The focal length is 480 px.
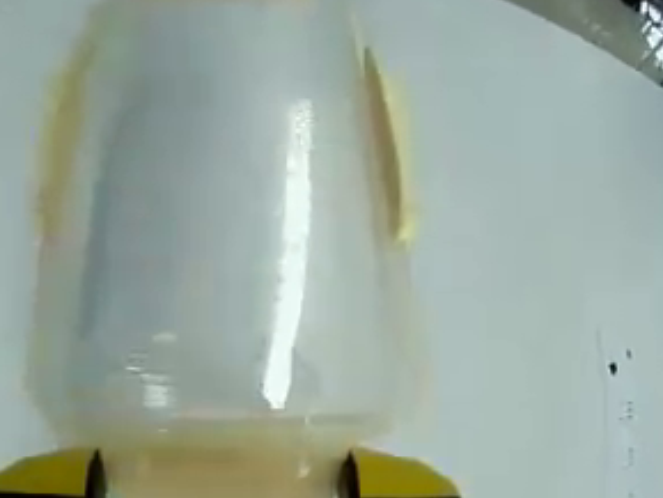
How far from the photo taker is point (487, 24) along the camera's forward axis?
0.547 meters

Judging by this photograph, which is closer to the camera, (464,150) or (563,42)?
(464,150)

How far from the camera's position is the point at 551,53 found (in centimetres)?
58.2

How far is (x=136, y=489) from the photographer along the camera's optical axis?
4.19 inches

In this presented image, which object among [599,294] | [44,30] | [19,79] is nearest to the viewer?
[19,79]

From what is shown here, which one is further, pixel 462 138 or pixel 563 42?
pixel 563 42

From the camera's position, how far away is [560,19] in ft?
8.212

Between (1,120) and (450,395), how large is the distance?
0.360 meters

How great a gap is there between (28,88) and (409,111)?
31.1 centimetres

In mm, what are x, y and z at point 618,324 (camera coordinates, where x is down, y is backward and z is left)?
(73, -404, -280)

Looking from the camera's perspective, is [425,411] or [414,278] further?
[414,278]

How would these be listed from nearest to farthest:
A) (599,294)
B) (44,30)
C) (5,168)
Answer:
(5,168), (44,30), (599,294)

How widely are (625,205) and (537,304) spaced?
23.3 centimetres

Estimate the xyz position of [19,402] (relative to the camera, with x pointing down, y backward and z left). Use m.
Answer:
(0.086, -0.209, 0.160)

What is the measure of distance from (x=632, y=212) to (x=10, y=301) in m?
0.603

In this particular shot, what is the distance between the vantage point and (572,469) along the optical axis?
1.055 feet

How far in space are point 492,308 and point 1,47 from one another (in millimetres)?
432

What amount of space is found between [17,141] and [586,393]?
475 millimetres

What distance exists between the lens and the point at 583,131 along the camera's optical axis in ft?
1.705

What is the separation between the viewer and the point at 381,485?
9.6 cm

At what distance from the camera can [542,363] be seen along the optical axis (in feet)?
1.142

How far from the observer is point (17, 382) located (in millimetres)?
213

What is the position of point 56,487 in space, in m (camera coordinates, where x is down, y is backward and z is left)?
(0.050, -0.077, 0.052)
